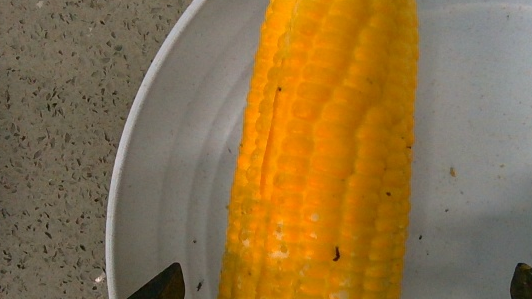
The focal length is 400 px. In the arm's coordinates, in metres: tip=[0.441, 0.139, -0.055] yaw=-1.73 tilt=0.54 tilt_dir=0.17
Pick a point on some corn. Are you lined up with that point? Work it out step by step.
Corn: pixel (312, 273)
Spot straight below the gripper: (338, 273)
Gap right in the image ≈ -0.004 m
Gap up in the image ≈ 0.002 m
Image right, in the arm's axes = (cos(yaw), sin(yaw)) = (cos(-1.73), sin(-1.73)) = (-0.159, -0.987)
Image up, in the arm's axes = (-sin(yaw), cos(yaw)) = (0.987, -0.159)
Move = gap right × image right + gap up × image up = -0.004 × (-0.159, -0.987) + 0.002 × (0.987, -0.159) = (0.003, 0.004) m
Target = tip + move = (0.441, 0.139) + (0.003, 0.004) = (0.444, 0.143) m
Distance to move = √(0.003² + 0.004²) = 0.005 m
Lined up (within 0.02 m)? 0.005 < 0.02, so yes
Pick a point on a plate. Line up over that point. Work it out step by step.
Plate: pixel (519, 181)
Spot straight below the gripper: (338, 273)
Gap right in the image ≈ 0.053 m
Gap up in the image ≈ 0.024 m
Image right, in the arm's axes = (cos(yaw), sin(yaw)) = (cos(-1.73), sin(-1.73)) = (-0.159, -0.987)
Image up, in the arm's axes = (-sin(yaw), cos(yaw)) = (0.987, -0.159)
Move = gap right × image right + gap up × image up = 0.053 × (-0.159, -0.987) + 0.024 × (0.987, -0.159) = (0.015, -0.056) m
Target = tip + move = (0.441, 0.139) + (0.015, -0.056) = (0.456, 0.083) m
Distance to move = √(0.015² + (-0.056)²) = 0.058 m
Lined up before the move (within 0.02 m)? 0.058 ≥ 0.02, so no
